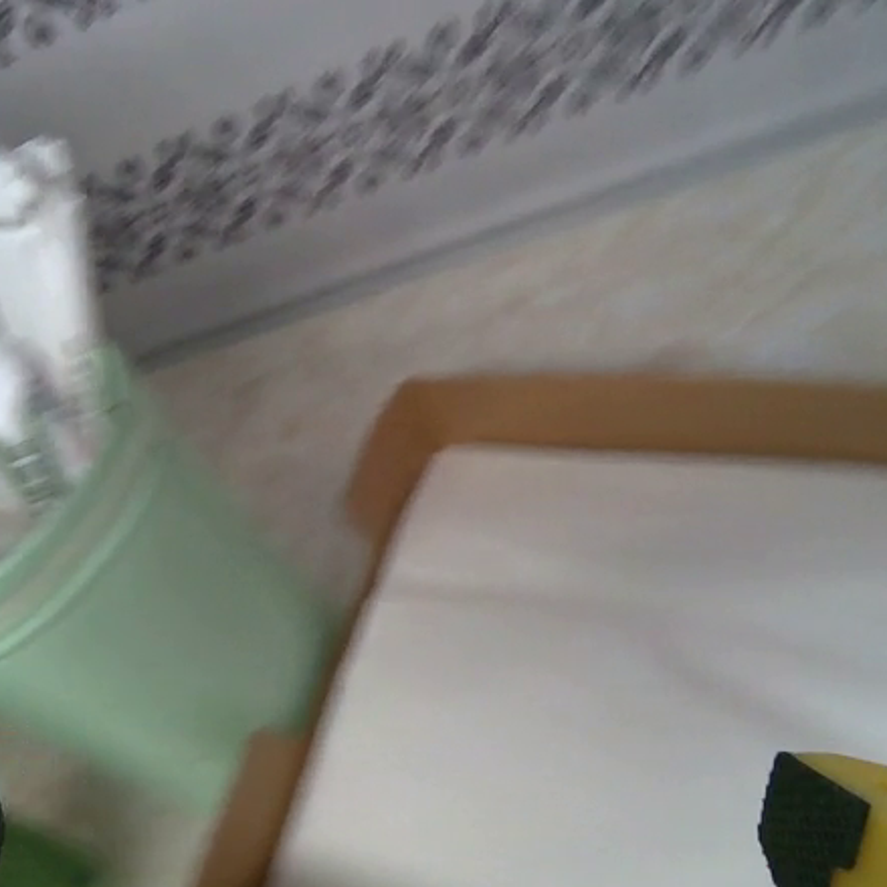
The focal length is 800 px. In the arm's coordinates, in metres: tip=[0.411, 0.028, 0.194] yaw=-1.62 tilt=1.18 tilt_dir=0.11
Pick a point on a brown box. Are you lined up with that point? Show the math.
Brown box: pixel (681, 667)
Where the gripper would land if lowered straight down: below the picture
Error right in the picture ≈ 0.042 m
Error up in the picture ≈ 0.087 m
Picture right, in the arm's axes = (cos(yaw), sin(yaw)) = (cos(-1.62), sin(-1.62)) = (-0.049, -0.999)
Picture up, in the arm's axes = (-sin(yaw), cos(yaw)) = (0.999, -0.049)
Move = error right × picture right + error up × picture up = 0.042 × (-0.049, -0.999) + 0.087 × (0.999, -0.049) = (0.085, -0.046) m
Goal = tip + move = (0.411, 0.028) + (0.085, -0.046) = (0.496, -0.018) m
Length of the move = √(0.085² + (-0.046)²) = 0.097 m
Lined up (within 0.02 m)? 0.097 ≥ 0.02, so no
